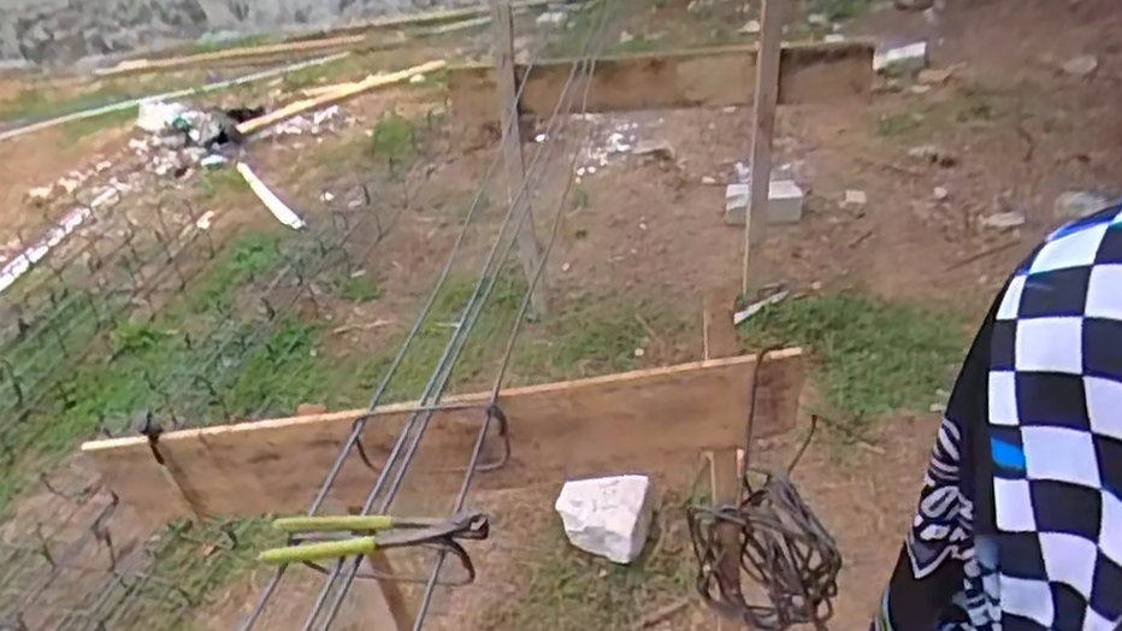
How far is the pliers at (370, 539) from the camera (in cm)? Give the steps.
Opposite edges: (259, 552), (488, 535)
Actual size across the line of sight ≈ 22.8 cm
Apparent size = √((488 − 259)² + (552 − 535)²) = 230 px
Focal length ≈ 820 px
Depth = focal length × actual size / apparent size = 820 × 22.8 / 230 = 81.3 cm
